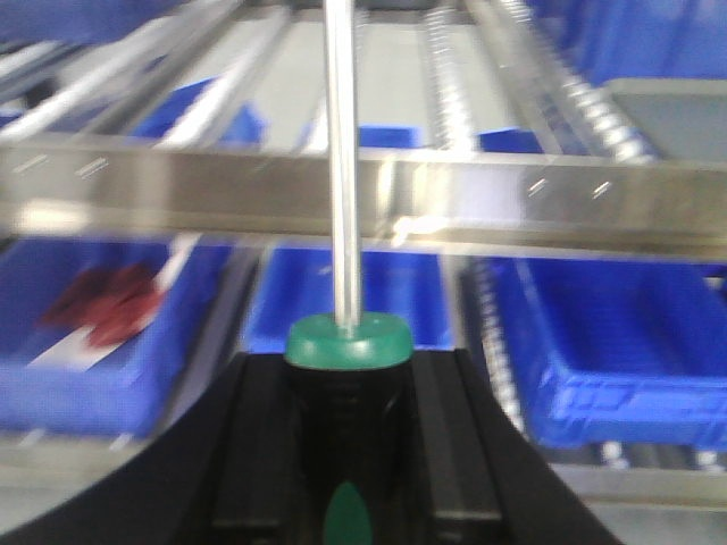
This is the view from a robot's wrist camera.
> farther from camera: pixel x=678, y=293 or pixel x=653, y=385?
Pixel x=678, y=293
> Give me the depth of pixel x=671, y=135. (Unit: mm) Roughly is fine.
Approx. 596 mm
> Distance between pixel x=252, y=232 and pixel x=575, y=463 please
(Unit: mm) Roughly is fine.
Approx. 606 mm
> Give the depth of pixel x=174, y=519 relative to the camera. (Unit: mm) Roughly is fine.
Approx. 64 mm
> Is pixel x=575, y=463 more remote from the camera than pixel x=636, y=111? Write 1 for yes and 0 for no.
1
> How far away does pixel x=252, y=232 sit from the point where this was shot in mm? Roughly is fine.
Approx. 540 mm
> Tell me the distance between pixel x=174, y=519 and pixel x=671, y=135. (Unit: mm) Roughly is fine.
Approx. 658 mm
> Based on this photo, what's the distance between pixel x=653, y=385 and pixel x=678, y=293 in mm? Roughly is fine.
Approx. 214 mm
